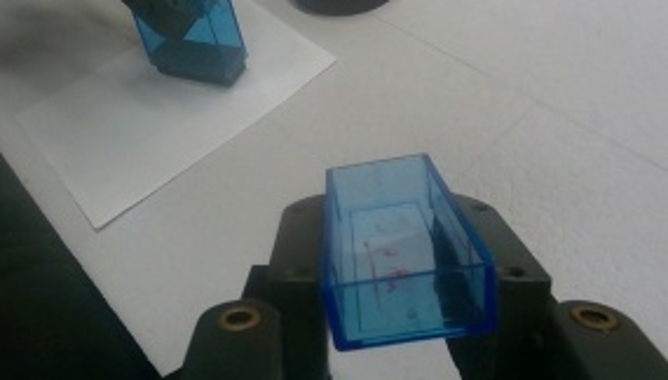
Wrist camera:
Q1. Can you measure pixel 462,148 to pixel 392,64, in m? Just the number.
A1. 0.066

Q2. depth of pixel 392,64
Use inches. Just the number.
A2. 10.5

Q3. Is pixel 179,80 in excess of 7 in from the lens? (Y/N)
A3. Y

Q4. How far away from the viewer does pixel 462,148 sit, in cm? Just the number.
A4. 22.9

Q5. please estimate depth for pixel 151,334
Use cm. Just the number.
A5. 19.6

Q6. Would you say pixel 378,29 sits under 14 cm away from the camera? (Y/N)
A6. N

